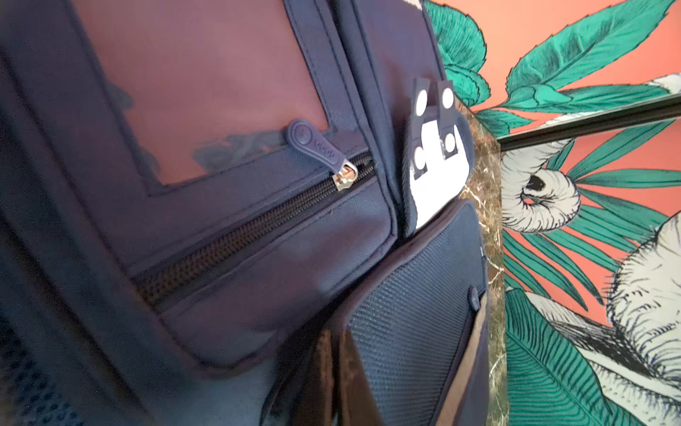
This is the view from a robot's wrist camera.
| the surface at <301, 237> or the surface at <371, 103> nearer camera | surface at <301, 237> |
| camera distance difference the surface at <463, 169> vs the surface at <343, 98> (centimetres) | 7.6 |
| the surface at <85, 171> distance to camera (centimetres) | 6.8 |
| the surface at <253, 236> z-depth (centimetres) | 9.7 |
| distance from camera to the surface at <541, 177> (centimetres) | 61.8 |
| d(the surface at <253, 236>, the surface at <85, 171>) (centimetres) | 5.2 |
